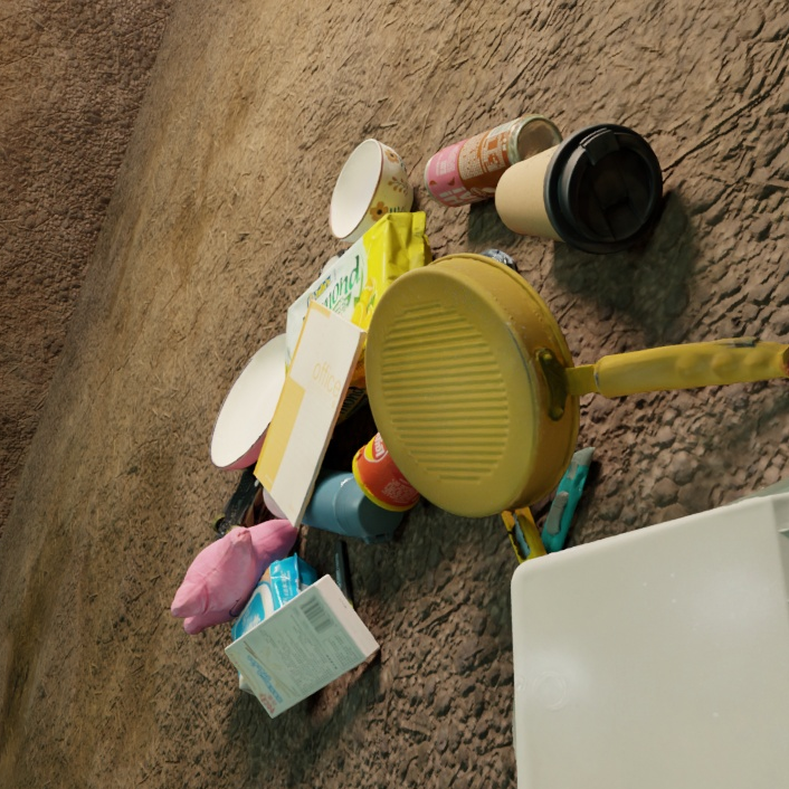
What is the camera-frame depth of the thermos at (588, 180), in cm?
78.2
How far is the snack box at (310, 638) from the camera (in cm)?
98.8
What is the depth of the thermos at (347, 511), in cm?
104.1
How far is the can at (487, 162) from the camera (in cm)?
92.3
